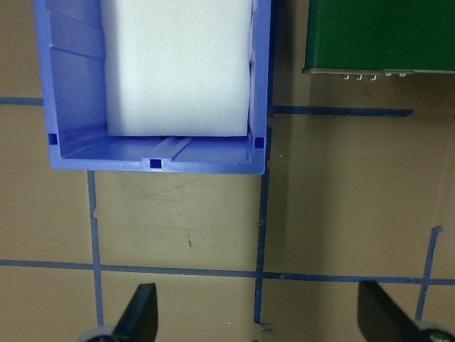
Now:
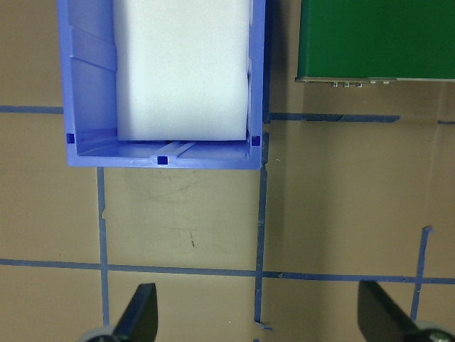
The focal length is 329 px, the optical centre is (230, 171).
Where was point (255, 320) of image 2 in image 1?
[255, 321]
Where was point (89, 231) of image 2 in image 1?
[79, 230]
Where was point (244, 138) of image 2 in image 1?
[245, 134]
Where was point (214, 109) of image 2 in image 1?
[212, 102]
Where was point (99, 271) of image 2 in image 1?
[91, 272]
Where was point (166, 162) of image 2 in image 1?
[159, 166]
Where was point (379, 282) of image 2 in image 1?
[382, 283]
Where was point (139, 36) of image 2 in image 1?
[129, 20]
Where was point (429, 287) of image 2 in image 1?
[436, 288]
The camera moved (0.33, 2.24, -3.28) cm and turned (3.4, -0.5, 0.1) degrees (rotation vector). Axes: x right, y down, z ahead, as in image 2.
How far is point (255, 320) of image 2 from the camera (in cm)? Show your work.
Same point in image 1: (255, 321)
Lens distortion: small
Corrected for the turn = (255, 321) rotated by (-3.4, 0.5, -0.1) degrees = (259, 345)
Disparity in y = 345 - 320 = 25 px
Pixels from centre = 345 - 171 = 174 px
Depth = (focal length * move down - pixels from centre * move ahead) / disparity = (329 * 2.24 - 174 * (-3.28)) / 25 = (736.96 - (-570.72)) / 25 = 1307.68 / 25 = 52.3 cm
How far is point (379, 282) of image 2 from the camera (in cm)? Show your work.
Same point in image 1: (382, 283)
Lens distortion: small
Corrected for the turn = (382, 283) rotated by (-3.4, 0.5, -0.1) degrees = (389, 306)
Disparity in y = 306 - 282 = 24 px
Pixels from centre = 306 - 171 = 135 px
Depth = (focal length * move down - pixels from centre * move ahead) / disparity = (329 * 2.24 - 135 * (-3.28)) / 24 = (736.96 - (-442.8)) / 24 = 1179.76 / 24 = 49.2 cm
